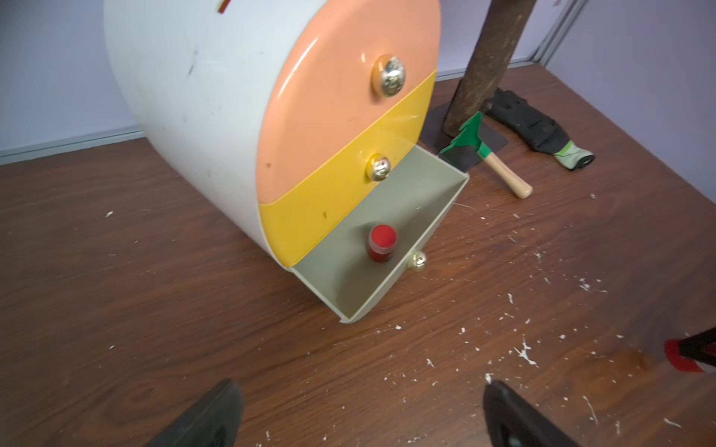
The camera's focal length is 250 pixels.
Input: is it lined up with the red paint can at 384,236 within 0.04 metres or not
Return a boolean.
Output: False
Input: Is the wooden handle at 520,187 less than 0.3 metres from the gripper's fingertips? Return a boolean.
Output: False
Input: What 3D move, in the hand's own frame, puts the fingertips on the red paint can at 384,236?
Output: 0.031 metres to the right; 0.041 metres down; 0.207 metres forward
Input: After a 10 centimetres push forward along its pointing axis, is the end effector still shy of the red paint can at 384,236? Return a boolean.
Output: True
